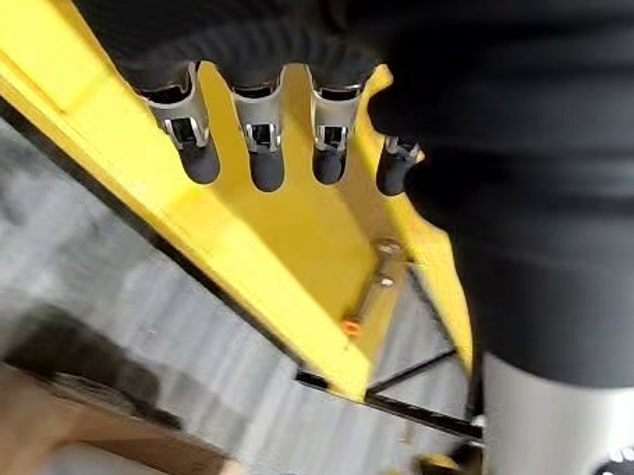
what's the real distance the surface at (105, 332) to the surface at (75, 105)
Approximately 37.4 centimetres.
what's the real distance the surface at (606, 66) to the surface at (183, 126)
Approximately 12.5 centimetres.
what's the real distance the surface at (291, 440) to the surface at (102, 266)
Approximately 75.4 centimetres.
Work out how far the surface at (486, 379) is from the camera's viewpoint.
Approximately 7.4 centimetres.
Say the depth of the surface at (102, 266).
Approximately 67.4 centimetres.
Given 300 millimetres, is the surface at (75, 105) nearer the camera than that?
No.
